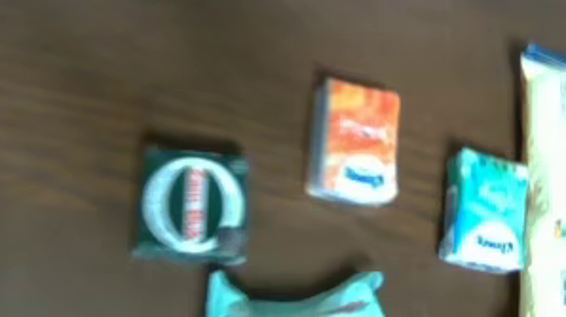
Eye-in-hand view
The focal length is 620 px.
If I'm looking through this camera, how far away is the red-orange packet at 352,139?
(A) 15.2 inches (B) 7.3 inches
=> (A)
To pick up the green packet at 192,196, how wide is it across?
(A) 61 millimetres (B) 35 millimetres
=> (A)
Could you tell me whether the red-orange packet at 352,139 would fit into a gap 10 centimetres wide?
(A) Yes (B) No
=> (A)
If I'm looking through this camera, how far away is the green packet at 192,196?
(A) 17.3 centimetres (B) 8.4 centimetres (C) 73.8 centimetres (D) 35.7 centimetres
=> (D)
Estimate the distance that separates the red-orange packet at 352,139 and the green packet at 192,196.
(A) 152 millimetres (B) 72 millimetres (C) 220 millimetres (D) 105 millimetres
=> (D)
